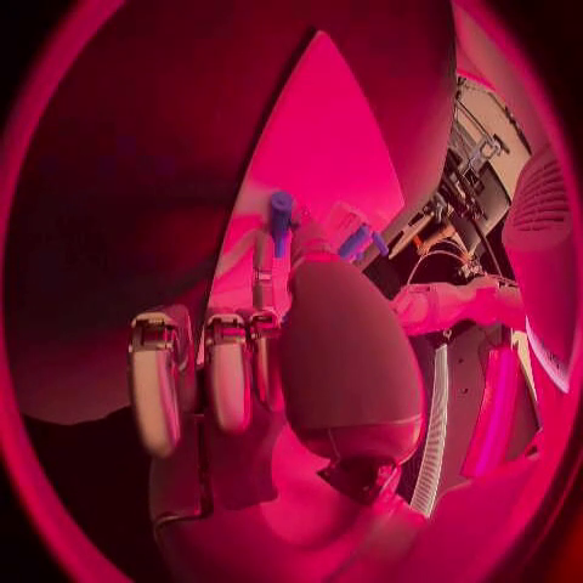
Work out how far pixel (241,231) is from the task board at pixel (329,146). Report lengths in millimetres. 79 millimetres.
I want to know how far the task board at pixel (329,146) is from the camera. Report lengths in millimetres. 91 millimetres.
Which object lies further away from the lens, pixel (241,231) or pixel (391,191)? Pixel (391,191).
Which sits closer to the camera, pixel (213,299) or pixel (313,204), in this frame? Pixel (313,204).
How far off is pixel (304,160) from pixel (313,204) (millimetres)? 46 millimetres.
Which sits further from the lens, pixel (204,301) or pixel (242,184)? Pixel (204,301).
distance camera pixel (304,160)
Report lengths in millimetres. 92 millimetres.
